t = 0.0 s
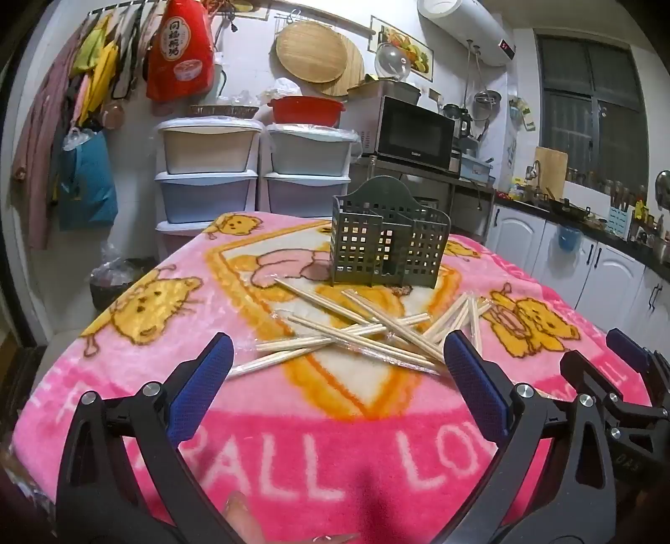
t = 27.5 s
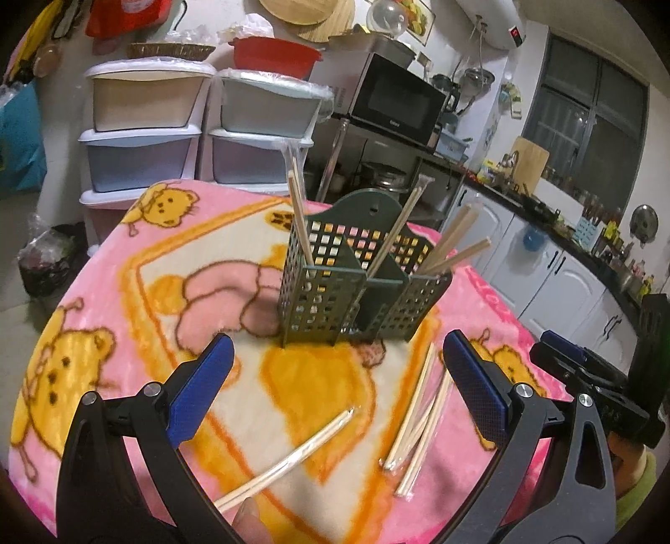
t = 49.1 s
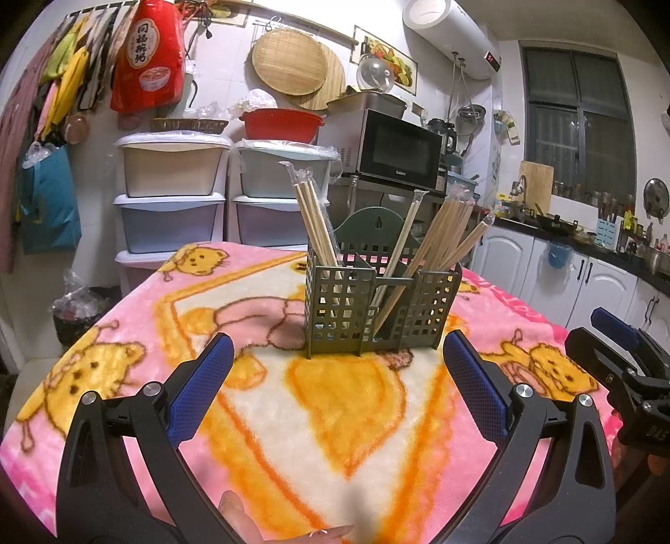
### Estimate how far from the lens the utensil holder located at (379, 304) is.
10.8 inches.

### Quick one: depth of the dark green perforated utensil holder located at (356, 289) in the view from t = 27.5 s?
9.6 inches.

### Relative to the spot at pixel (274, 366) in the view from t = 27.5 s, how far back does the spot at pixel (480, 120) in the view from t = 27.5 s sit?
51.1 inches.

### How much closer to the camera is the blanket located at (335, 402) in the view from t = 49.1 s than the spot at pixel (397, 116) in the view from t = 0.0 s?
27.5 inches.

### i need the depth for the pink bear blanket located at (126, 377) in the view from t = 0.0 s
6.2 inches.

